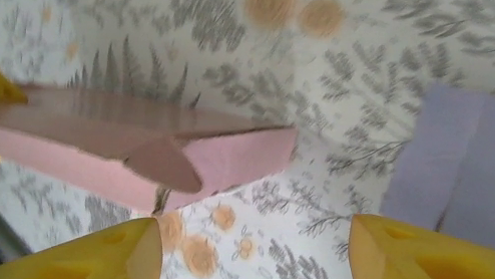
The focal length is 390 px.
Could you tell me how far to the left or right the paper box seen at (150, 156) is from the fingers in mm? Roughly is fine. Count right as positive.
-37

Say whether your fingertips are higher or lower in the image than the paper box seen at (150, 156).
lower

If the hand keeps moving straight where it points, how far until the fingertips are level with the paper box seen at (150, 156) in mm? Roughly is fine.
49

